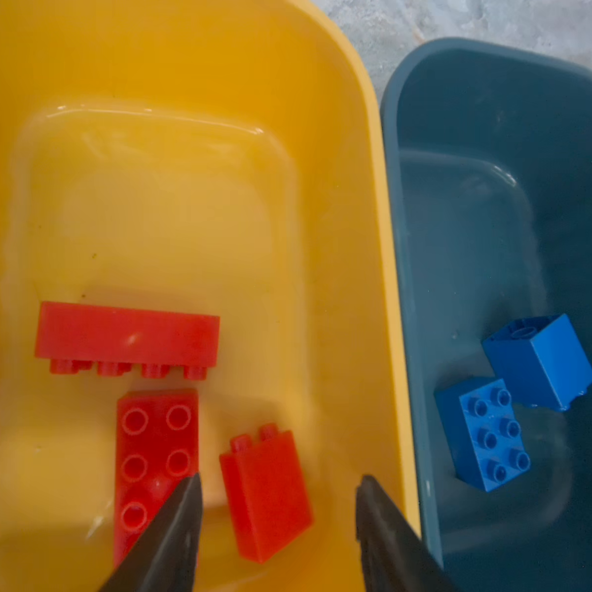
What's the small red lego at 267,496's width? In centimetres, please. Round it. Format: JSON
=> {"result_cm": 3}
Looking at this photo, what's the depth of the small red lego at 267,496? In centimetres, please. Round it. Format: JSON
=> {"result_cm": 14}
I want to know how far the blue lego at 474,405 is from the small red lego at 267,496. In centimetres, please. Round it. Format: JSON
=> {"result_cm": 11}
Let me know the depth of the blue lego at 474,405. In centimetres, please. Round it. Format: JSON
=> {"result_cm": 17}
